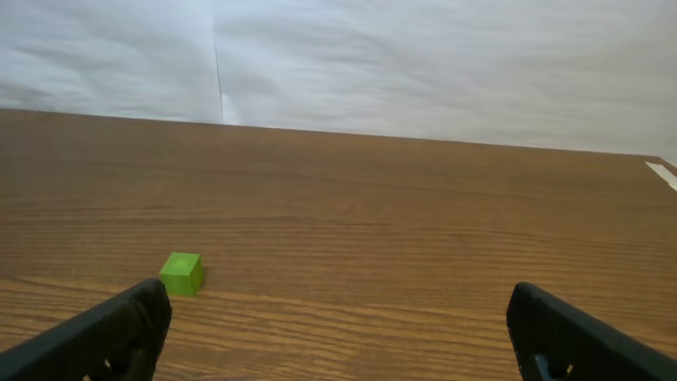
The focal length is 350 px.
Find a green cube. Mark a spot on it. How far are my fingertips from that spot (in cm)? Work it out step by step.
Where the fingertips would meet: pixel (337, 300), depth ≈ 9.9 cm
Green cube: pixel (182, 272), depth ≈ 30.1 cm
Ahead = object depth − fingertip depth = 30.1 − 9.9 = 20.2 cm
Right of the fingertips ≈ -13.5 cm
Down from the fingertips ≈ 3.8 cm
Straight-line distance = √(ahead² + right² + down²) = √(20.2² + (-13.5)² + 3.8²) = 24.6 cm
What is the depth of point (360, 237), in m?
0.393
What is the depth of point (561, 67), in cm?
55.5
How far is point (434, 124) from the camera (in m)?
0.621
